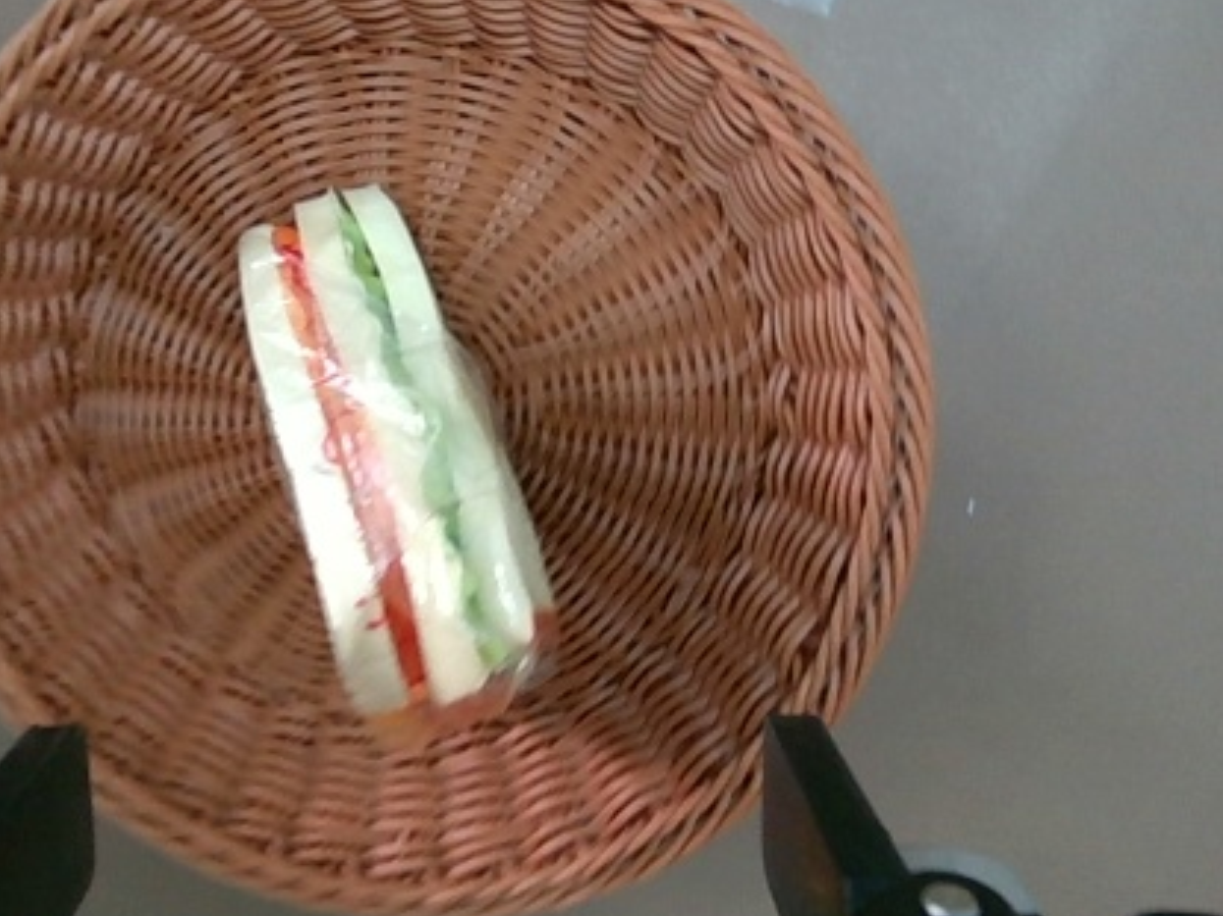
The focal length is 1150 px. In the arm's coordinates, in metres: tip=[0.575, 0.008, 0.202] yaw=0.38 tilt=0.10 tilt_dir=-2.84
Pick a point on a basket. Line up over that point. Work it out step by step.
Basket: at (729, 304)
Going straight down, the gripper lands at: (499, 457)
Gap right in the picture: about 0.062 m
Gap up in the picture: about 0.027 m
Picture right, in the arm's axes = (cos(yaw), sin(yaw)) = (cos(0.38), sin(0.38)) = (0.929, 0.371)
Picture up, in the arm's axes = (-sin(yaw), cos(yaw)) = (-0.371, 0.929)
Move = gap right * picture right + gap up * picture up = 0.062 * (0.929, 0.371) + 0.027 * (-0.371, 0.929) = (0.048, 0.048) m
Goal = tip + move = (0.575, 0.008) + (0.048, 0.048) = (0.623, 0.056) m
Distance to move = sqrt(0.048^2 + 0.048^2) = 0.068 m
Lined up before moving (within 0.02 m)? 0.068 >= 0.02, so no
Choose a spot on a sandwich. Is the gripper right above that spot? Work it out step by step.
Sandwich: at (390, 458)
Going straight down, the gripper lands at: (499, 457)
Gap right in the picture: about -0.025 m
Gap up in the picture: about 0.002 m
Picture right, in the arm's axes = (cos(yaw), sin(yaw)) = (cos(0.38), sin(0.38)) = (0.929, 0.371)
Picture up, in the arm's axes = (-sin(yaw), cos(yaw)) = (-0.371, 0.929)
Move = gap right * picture right + gap up * picture up = -0.025 * (0.929, 0.371) + 0.002 * (-0.371, 0.929) = (-0.024, -0.007) m
Goal = tip + move = (0.575, 0.008) + (-0.024, -0.007) = (0.551, 0.001) m
Distance to move = sqrt((-0.024)^2 + (-0.007)^2) = 0.025 m
Lined up (within 0.02 m)? 0.025 >= 0.02, so no
